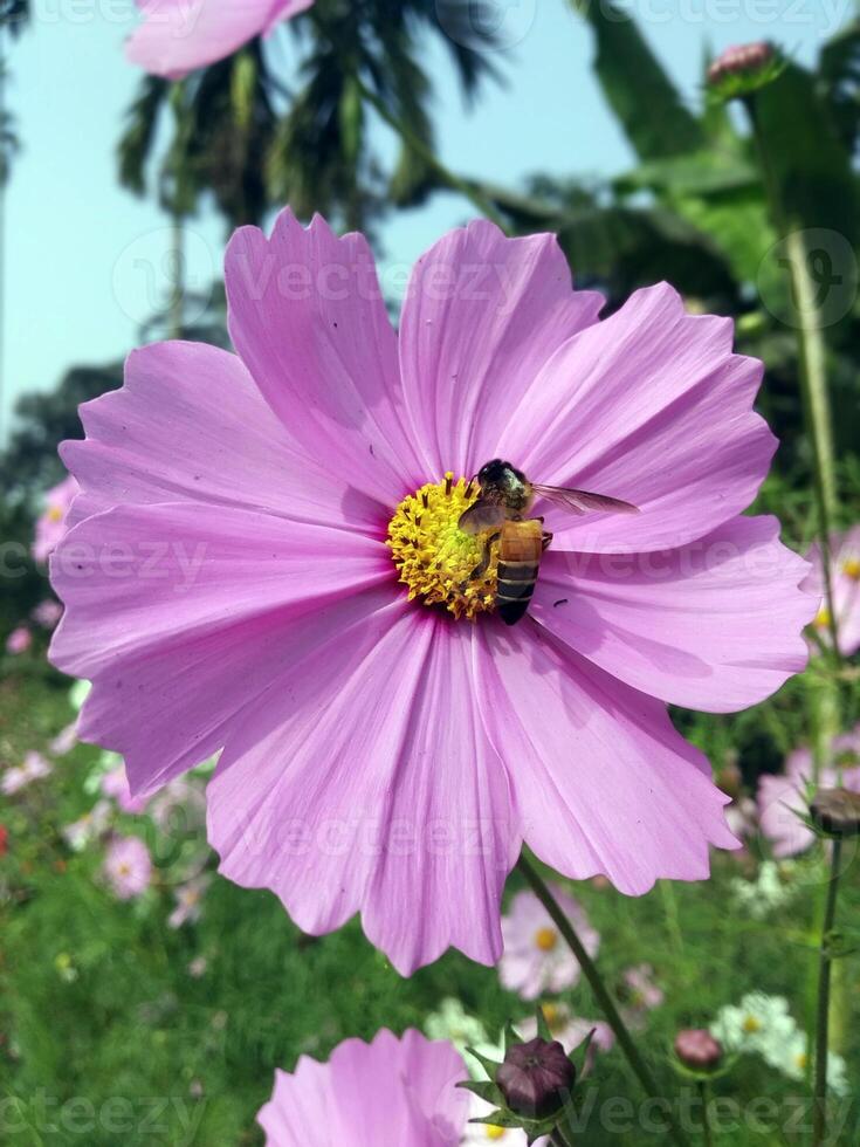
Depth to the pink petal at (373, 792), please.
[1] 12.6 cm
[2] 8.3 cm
1
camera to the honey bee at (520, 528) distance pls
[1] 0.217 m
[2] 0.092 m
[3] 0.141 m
3
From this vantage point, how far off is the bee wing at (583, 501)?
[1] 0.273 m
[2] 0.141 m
2
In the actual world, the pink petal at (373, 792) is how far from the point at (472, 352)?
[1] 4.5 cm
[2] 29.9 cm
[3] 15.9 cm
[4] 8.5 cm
1
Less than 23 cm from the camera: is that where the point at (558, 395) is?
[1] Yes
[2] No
1
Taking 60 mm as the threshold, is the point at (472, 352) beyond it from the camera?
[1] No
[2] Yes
2
